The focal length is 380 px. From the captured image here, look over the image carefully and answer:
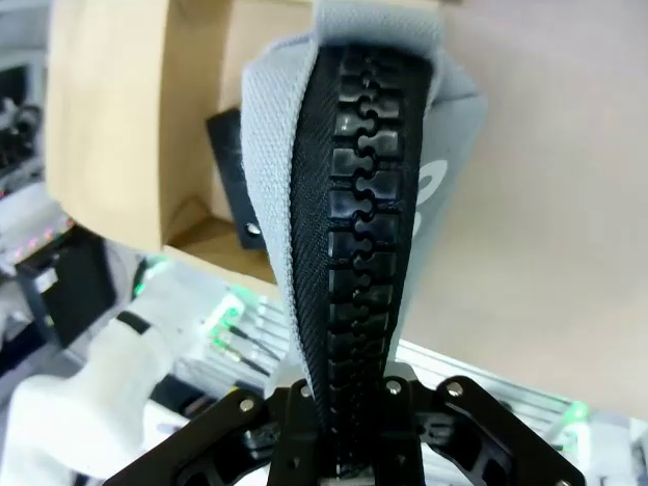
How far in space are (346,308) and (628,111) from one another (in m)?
0.303

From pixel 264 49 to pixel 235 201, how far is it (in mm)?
137

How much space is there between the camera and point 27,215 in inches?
65.16

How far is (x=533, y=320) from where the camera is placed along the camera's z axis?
1.101 ft

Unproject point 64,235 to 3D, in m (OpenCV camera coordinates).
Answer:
(-1.501, -0.053, 1.837)

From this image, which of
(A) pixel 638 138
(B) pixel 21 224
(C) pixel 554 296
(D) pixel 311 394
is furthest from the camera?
(B) pixel 21 224

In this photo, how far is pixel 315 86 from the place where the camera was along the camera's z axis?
0.077 meters

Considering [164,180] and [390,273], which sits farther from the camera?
[164,180]

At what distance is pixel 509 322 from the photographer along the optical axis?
1.137 ft

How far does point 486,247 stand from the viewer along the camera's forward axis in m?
0.319

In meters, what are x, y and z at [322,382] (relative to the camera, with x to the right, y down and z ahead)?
(0.000, 0.036, 0.094)

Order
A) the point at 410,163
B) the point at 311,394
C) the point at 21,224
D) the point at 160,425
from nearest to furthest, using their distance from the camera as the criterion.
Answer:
the point at 410,163 < the point at 311,394 < the point at 160,425 < the point at 21,224

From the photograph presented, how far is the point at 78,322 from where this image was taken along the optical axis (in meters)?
1.764

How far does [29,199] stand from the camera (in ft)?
5.419

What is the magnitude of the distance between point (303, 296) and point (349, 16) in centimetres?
6.6

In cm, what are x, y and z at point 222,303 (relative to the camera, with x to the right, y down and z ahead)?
(-16.6, 9.9, 59.9)

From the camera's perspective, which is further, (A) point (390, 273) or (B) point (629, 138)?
(B) point (629, 138)

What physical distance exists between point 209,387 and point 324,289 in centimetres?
81.3

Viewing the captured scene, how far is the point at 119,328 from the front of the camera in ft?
1.514

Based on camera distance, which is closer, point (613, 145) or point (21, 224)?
point (613, 145)

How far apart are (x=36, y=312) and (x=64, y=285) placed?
24.1 centimetres

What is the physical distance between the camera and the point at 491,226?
31.0cm

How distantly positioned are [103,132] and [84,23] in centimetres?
10.6
